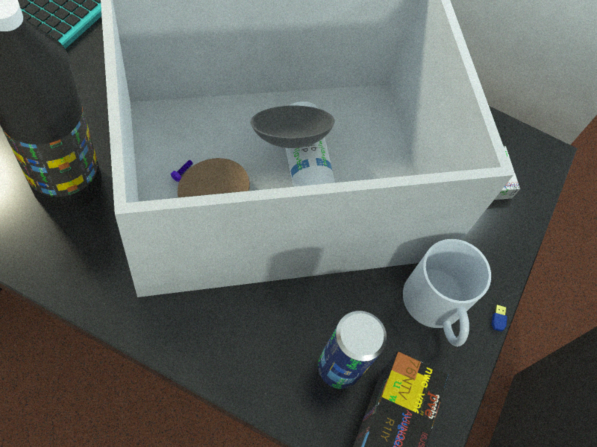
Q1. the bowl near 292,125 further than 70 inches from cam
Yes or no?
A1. no

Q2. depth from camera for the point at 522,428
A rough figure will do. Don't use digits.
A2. fifty-nine inches

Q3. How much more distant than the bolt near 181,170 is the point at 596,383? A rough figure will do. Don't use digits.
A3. fourteen inches

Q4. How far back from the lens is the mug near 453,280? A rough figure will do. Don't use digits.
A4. thirty-four inches

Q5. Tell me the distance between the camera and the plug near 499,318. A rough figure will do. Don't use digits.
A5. thirty-three inches

